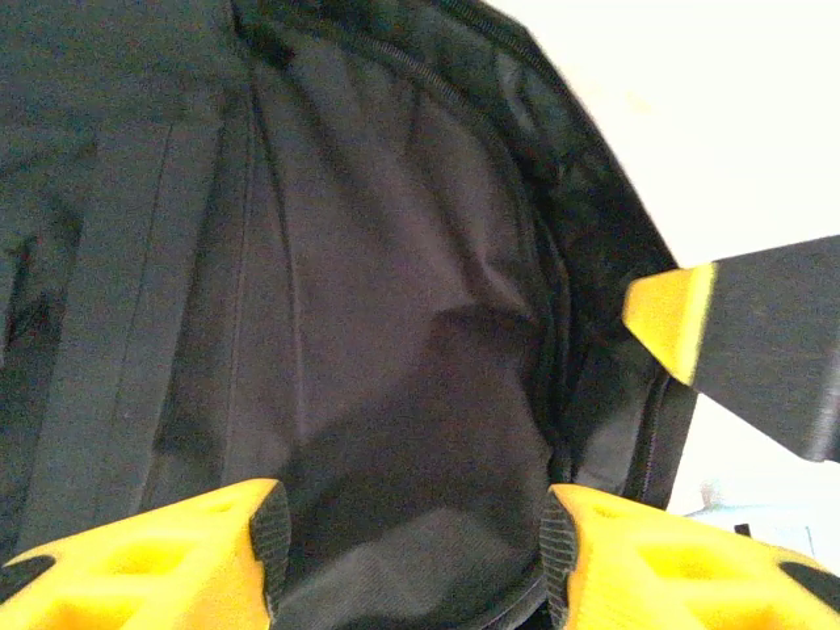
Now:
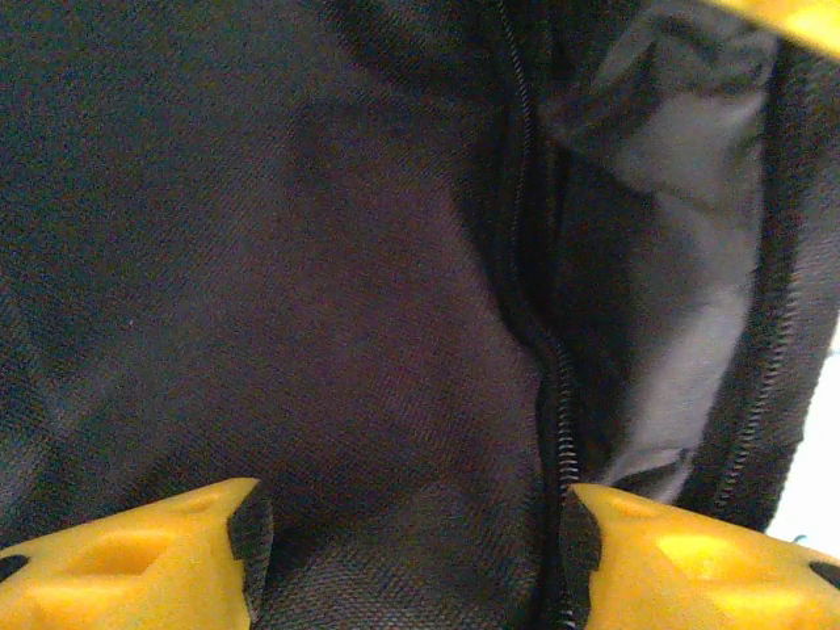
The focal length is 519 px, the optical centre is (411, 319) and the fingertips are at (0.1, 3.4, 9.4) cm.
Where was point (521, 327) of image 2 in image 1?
[544, 427]
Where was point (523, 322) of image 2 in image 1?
[545, 424]
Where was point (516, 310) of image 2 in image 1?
[542, 419]
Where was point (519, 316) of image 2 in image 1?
[543, 422]
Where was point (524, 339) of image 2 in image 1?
[545, 433]
